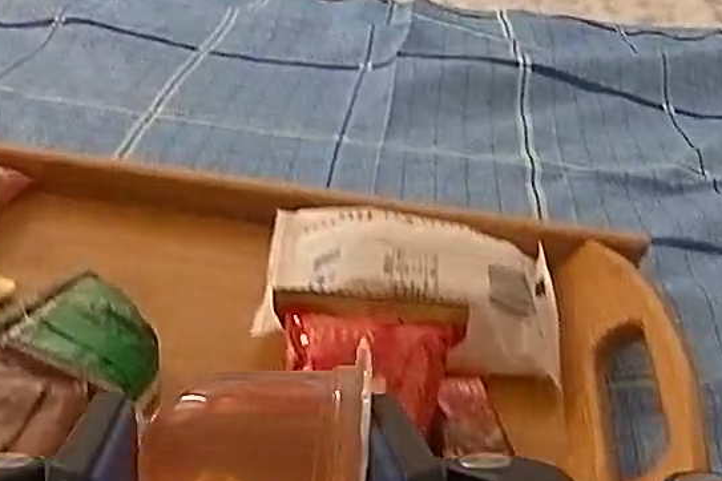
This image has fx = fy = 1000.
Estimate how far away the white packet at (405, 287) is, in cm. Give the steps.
True size ≈ 11.1 cm
Edges: (268, 262), (558, 316)
Size in the image = √((558 - 268)² + (316 - 262)²) = 295 px
Distance = focal length · true size / size in the image = 1000 · 11.1 / 295 = 37.6 cm
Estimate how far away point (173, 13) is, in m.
0.720
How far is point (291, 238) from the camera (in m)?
0.393
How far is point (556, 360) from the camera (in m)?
0.336
